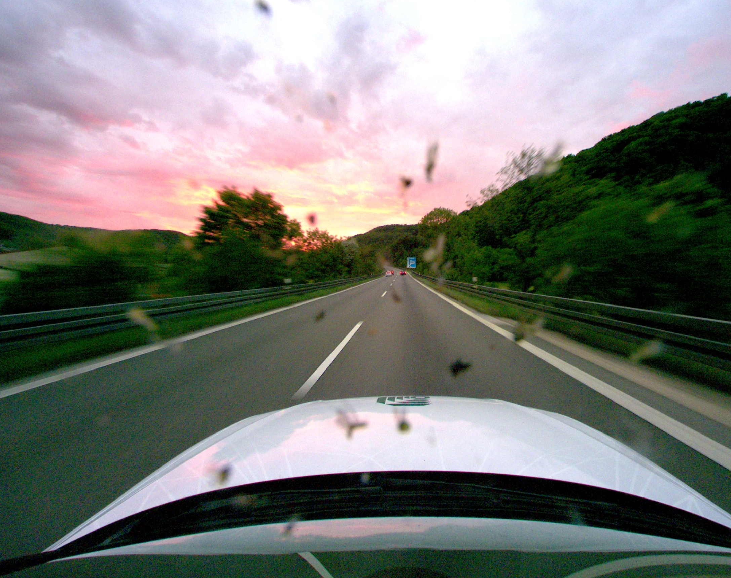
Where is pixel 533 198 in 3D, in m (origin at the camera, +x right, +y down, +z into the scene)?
(17.49, -9.26, 31.92)

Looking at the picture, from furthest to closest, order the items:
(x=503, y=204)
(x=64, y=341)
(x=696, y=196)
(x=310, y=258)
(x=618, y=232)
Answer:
(x=310, y=258) > (x=503, y=204) > (x=696, y=196) > (x=618, y=232) > (x=64, y=341)

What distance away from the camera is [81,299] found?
1004 centimetres

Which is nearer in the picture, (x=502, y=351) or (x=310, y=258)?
(x=502, y=351)

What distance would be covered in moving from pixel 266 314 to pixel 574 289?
19627 millimetres

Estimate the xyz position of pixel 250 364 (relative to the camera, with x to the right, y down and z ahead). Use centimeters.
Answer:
(-194, 127, 593)

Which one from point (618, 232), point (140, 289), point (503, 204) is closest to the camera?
point (140, 289)

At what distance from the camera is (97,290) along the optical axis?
11.1 meters

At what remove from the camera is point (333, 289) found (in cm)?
2987

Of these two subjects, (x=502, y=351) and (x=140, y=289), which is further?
(x=140, y=289)

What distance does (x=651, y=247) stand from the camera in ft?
54.0

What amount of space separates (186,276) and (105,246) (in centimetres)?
553

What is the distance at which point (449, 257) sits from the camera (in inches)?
2824

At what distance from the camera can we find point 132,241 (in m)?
12.2

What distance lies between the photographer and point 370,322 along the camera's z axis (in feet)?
34.7

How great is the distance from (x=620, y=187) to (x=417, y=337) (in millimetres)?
30412

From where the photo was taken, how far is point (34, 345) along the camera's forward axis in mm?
6036

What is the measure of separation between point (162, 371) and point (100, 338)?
2.45 m

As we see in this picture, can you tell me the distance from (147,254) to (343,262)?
1799 inches

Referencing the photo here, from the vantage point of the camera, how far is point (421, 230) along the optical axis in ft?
254

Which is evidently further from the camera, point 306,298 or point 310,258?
point 310,258

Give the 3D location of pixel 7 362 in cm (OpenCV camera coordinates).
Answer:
(-547, 110, 571)

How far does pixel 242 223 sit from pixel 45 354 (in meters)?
23.4
